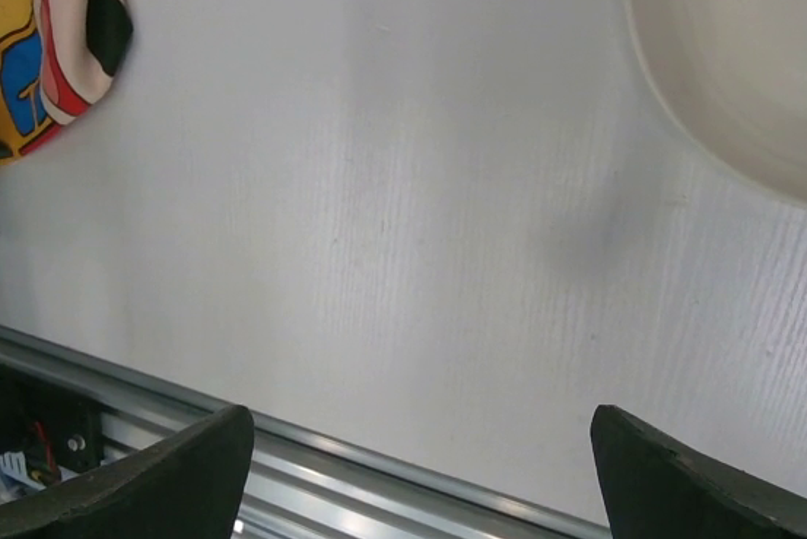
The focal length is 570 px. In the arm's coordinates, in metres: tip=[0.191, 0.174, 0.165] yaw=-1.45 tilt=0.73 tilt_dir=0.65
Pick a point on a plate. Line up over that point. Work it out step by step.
Plate: pixel (777, 72)
Spot straight below the gripper: (549, 303)
Error right in the picture ≈ 0.085 m
Error up in the picture ≈ 0.102 m
Picture right, in the arm's axes = (cos(yaw), sin(yaw)) = (cos(-1.45), sin(-1.45)) = (0.121, -0.993)
Picture up, in the arm's axes = (-sin(yaw), cos(yaw)) = (0.993, 0.121)
Move = error right × picture right + error up × picture up = 0.085 × (0.121, -0.993) + 0.102 × (0.993, 0.121) = (0.112, -0.072) m
Goal = tip + move = (0.191, 0.174) + (0.112, -0.072) = (0.303, 0.102) m
Length of the move = √(0.112² + (-0.072)²) = 0.133 m
Lined up before moving (within 0.02 m)? 0.133 ≥ 0.02, so no
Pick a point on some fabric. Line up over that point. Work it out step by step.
Fabric: pixel (47, 37)
Spot straight below the gripper: (549, 303)
Error right in the picture ≈ -0.306 m
Error up in the picture ≈ 0.139 m
Picture right, in the arm's axes = (cos(yaw), sin(yaw)) = (cos(-1.45), sin(-1.45)) = (0.121, -0.993)
Picture up, in the arm's axes = (-sin(yaw), cos(yaw)) = (0.993, 0.121)
Move = error right × picture right + error up × picture up = -0.306 × (0.121, -0.993) + 0.139 × (0.993, 0.121) = (0.101, 0.321) m
Goal = tip + move = (0.191, 0.174) + (0.101, 0.321) = (0.292, 0.495) m
Length of the move = √(0.101² + 0.321²) = 0.337 m
Lined up before moving (within 0.02 m)? 0.337 ≥ 0.02, so no
